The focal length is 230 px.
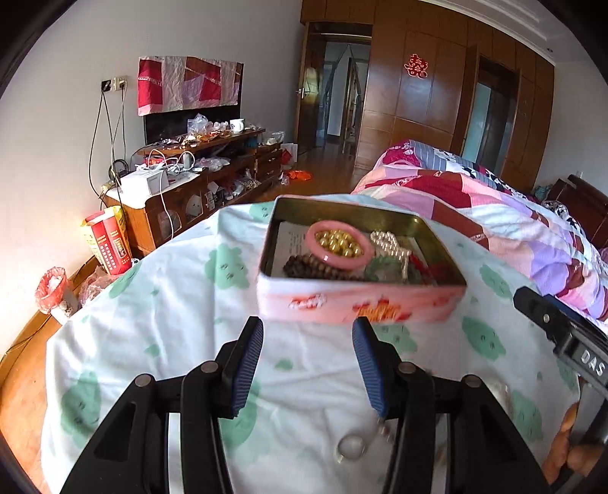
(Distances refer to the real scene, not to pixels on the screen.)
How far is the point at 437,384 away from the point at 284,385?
11.2 centimetres

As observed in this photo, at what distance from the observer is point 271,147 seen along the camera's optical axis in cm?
172.7

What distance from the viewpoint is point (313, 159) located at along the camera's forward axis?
2995 millimetres

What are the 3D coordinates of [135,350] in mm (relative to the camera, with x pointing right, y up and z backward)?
(-136, -70, -139)

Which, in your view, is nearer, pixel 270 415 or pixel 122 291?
pixel 270 415

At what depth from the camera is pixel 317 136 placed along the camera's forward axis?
3572 mm

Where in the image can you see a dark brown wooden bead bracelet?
(307, 266)

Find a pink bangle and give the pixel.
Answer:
[339,246]

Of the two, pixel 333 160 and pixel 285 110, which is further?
pixel 333 160

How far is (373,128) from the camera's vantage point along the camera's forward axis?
2.549m

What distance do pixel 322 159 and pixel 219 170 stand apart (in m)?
2.168

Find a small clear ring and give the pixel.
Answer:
[351, 447]

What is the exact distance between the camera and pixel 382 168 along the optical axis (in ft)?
3.206

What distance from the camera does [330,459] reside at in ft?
0.354

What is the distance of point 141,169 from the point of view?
87.9 cm

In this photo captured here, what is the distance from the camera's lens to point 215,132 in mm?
1156

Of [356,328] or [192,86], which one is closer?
[356,328]

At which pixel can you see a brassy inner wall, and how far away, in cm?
[367, 211], 29.7 cm

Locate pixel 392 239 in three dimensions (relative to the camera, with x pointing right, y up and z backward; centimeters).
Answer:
(11.6, 3.1, -29.7)

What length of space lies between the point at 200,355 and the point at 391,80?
125.90 inches

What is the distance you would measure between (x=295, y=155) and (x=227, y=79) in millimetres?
1513
